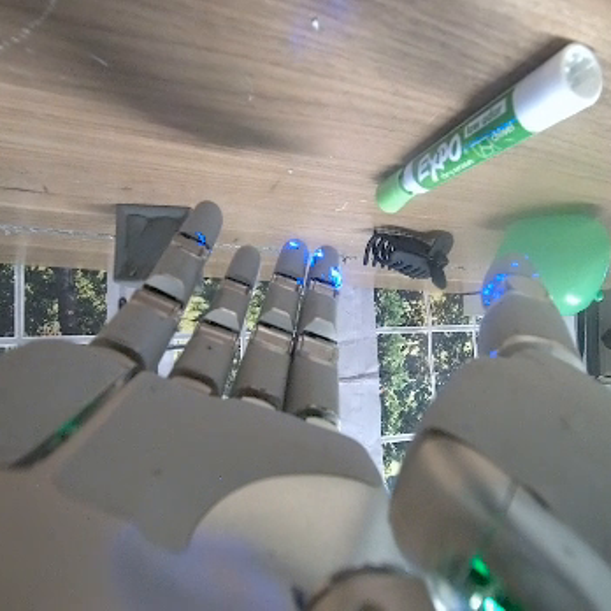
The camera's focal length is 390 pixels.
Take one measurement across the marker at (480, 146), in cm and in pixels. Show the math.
Physical size ≈ 11.4 cm
Endpoints: (391, 212), (597, 62)
Apparent size = √((597 − 391)² + (212 − 62)²) = 255 px
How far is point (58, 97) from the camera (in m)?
0.16
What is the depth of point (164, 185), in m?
0.25
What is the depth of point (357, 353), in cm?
75.5
